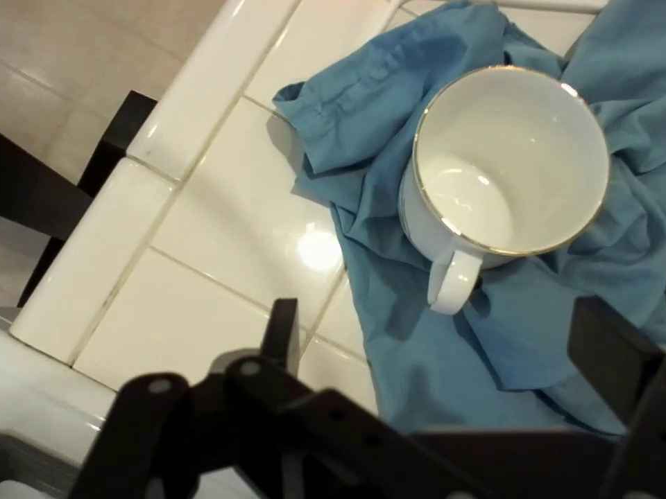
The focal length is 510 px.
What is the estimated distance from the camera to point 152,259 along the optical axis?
0.31 metres

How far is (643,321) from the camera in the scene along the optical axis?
0.28 meters

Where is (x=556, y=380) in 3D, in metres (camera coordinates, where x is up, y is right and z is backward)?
(-0.072, 0.123, -0.278)

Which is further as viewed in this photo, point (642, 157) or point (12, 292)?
point (12, 292)

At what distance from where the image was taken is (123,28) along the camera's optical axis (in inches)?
50.65

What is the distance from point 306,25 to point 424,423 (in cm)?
26.2

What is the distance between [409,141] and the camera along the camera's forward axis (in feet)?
0.94

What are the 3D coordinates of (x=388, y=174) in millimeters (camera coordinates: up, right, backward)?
(44, 33, -298)

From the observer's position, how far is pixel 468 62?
0.905 ft

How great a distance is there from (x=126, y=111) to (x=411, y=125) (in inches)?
38.99

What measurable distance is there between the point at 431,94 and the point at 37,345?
0.27 meters

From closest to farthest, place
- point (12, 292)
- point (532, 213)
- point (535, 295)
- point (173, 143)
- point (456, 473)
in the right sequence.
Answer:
point (456, 473)
point (535, 295)
point (532, 213)
point (173, 143)
point (12, 292)

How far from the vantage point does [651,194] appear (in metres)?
0.30

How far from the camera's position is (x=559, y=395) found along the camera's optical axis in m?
0.29

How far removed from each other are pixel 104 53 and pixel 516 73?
4.230 feet

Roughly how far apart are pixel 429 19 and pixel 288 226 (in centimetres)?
14.4

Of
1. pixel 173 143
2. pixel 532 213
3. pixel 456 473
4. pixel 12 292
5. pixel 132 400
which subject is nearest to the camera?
pixel 456 473

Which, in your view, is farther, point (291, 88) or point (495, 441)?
point (291, 88)

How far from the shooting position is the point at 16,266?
115.4cm

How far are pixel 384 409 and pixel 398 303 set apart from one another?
2.56 inches

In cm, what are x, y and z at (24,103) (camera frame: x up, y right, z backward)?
(34.9, -73.7, -123.6)

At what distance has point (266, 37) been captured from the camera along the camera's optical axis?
1.085 feet

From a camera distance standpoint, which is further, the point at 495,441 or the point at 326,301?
the point at 326,301
